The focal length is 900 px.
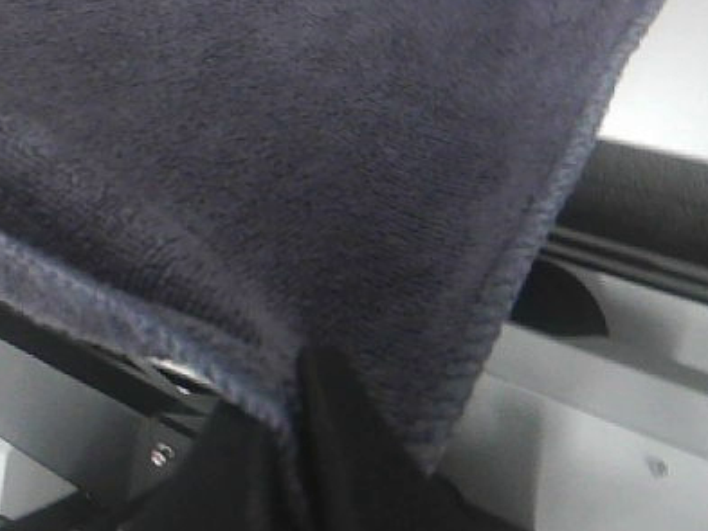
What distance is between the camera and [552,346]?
0.488 meters

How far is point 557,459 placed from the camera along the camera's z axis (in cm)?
49.5

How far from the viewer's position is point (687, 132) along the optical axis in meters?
0.317

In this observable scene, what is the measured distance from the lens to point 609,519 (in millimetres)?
489

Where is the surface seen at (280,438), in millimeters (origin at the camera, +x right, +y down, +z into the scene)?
(-8, 18, 96)

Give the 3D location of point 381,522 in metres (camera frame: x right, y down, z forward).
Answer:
(0.002, 0.022, 0.080)

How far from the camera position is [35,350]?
0.479 metres

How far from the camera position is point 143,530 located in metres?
0.078

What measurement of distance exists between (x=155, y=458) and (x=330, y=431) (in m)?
0.373

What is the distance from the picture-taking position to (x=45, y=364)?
473 millimetres

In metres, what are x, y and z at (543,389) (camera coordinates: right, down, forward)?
(0.099, 0.065, 0.494)

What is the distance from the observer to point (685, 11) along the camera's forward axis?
30.9 centimetres

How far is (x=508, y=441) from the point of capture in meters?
0.507
